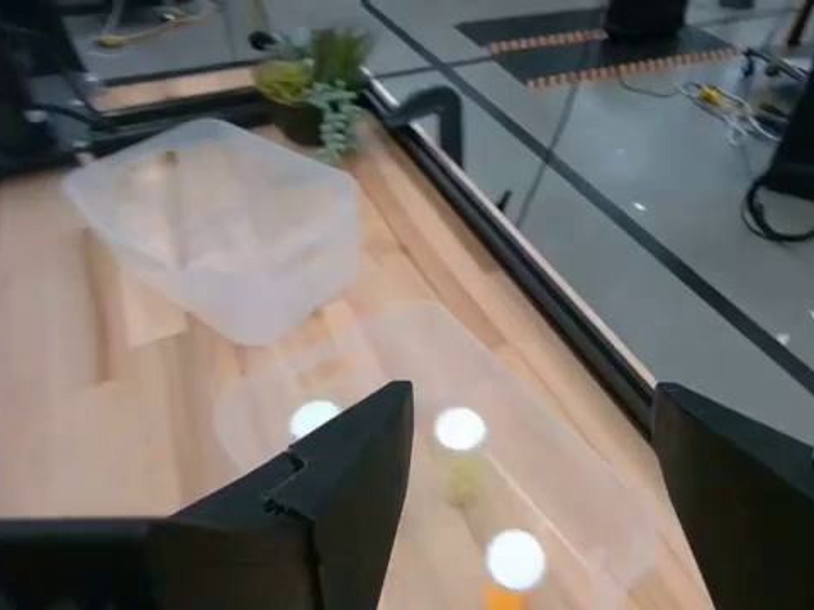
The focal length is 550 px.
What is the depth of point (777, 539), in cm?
6.9
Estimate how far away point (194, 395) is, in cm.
38.1
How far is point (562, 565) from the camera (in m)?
0.309
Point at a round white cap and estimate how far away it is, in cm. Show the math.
Pixel: (512, 558)
Edges: (490, 574), (540, 549)
Size in pixels = √((540 − 490)² + (574 − 549)²) = 56 px
Physical size ≈ 2.5 cm
Depth = focal length × physical size / size in pixels = 550 × 2.5 / 56 = 24.6 cm
